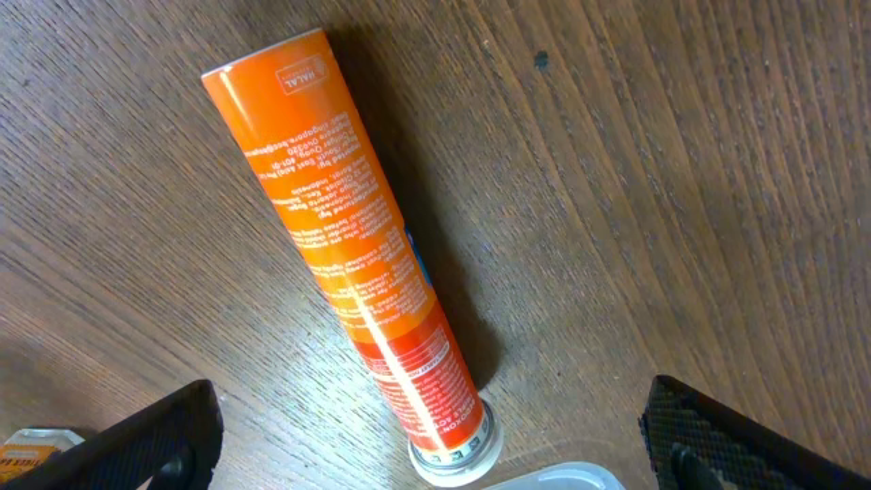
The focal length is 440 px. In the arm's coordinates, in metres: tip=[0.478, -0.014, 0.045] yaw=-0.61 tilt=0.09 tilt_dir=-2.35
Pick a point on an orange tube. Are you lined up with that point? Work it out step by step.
Orange tube: at (279, 94)
Where the gripper would land: (435, 311)
Gap right in the picture ≈ -0.032 m
Gap up in the picture ≈ 0.058 m
Picture right, in the arm's axes = (cos(yaw), sin(yaw)) = (cos(-0.61), sin(-0.61)) = (0.820, -0.573)
Picture up, in the arm's axes = (-sin(yaw), cos(yaw)) = (0.573, 0.820)
Move = gap right × picture right + gap up × picture up = -0.032 × (0.820, -0.573) + 0.058 × (0.573, 0.820) = (0.007, 0.066) m
Goal = tip + move = (0.478, -0.014) + (0.007, 0.066) = (0.485, 0.052) m
Length of the move = √(0.007² + 0.066²) = 0.066 m
Lined up (within 0.02 m)? 0.066 ≥ 0.02, so no
